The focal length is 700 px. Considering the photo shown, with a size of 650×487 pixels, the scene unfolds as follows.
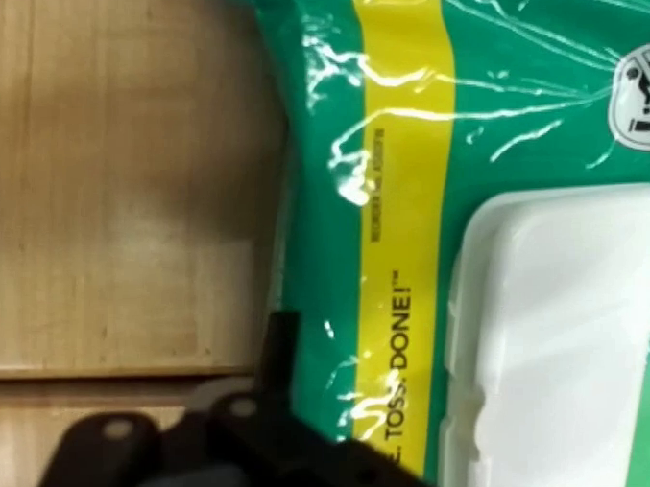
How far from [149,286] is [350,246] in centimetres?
7.9

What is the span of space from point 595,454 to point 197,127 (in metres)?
0.15

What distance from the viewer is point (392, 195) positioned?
16.5 centimetres

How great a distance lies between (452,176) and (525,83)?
2.8 cm

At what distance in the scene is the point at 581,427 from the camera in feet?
0.63

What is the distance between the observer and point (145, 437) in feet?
0.35

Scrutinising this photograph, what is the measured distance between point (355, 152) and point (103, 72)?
0.08 m

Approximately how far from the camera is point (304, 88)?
15.5cm

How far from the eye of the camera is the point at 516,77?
0.543ft

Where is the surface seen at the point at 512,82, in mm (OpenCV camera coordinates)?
(44, -38, 166)

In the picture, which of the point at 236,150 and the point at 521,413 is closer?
the point at 521,413

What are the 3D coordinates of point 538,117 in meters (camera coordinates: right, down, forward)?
(0.052, -0.031, 0.169)

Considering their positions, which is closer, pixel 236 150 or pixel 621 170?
pixel 621 170

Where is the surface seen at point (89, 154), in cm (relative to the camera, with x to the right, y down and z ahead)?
(-6.6, -2.5, 20.4)

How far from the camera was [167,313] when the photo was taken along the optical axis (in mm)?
221

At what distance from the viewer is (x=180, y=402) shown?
0.764 ft

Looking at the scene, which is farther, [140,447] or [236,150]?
[236,150]

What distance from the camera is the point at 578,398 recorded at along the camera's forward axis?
19.0 centimetres

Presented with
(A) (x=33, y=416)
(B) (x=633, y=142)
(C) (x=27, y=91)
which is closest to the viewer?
(B) (x=633, y=142)

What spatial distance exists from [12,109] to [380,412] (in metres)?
0.13

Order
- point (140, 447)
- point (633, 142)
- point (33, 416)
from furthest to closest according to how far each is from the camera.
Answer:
point (33, 416) > point (633, 142) > point (140, 447)

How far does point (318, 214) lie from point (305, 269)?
14 mm

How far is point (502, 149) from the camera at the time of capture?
0.17 metres
